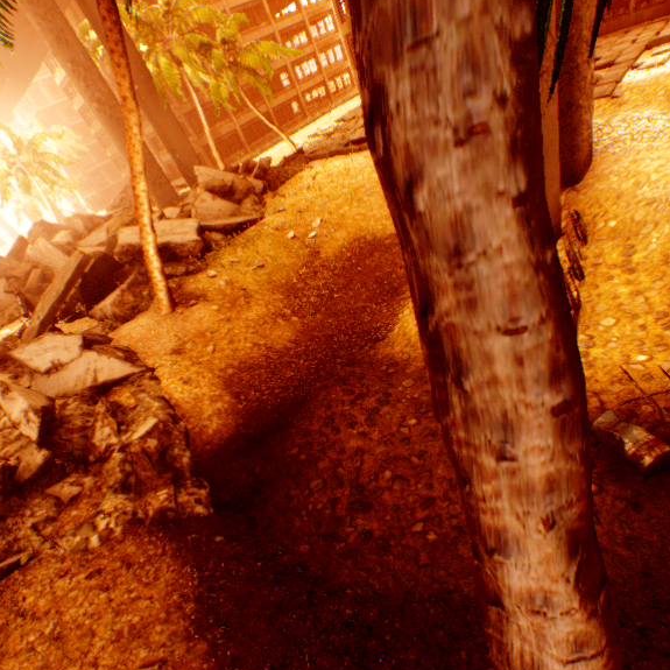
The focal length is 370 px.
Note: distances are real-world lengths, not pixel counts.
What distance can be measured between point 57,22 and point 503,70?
3020 cm

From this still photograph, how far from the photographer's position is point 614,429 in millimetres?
5637

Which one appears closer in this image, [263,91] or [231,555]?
[231,555]

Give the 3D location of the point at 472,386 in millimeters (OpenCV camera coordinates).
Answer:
(292, 111, 790)

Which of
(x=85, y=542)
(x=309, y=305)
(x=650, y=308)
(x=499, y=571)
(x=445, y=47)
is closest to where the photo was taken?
(x=445, y=47)

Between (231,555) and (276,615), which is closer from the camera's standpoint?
(276,615)

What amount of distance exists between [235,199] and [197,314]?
7786mm

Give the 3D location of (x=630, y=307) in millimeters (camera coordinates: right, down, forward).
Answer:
(6778, -623, 8571)

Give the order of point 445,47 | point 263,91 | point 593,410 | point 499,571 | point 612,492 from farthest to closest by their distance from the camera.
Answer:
point 263,91 → point 593,410 → point 612,492 → point 499,571 → point 445,47

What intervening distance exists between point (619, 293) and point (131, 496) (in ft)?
38.3

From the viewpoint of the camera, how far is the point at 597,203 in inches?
445

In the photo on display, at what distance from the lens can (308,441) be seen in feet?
28.2

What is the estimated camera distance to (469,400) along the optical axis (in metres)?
0.81

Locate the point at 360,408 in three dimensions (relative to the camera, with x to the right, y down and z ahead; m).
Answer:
(0.62, 1.80, 9.01)

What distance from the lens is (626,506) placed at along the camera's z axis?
5312mm

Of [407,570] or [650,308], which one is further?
[650,308]

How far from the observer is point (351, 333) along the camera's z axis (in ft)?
38.9

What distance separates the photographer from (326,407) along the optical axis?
9289 mm

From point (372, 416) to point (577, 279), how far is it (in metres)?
6.59

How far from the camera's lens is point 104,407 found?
8.50 metres

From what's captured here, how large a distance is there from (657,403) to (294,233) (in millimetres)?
11465

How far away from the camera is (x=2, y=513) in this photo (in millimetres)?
6510

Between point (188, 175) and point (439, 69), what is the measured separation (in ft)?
99.6
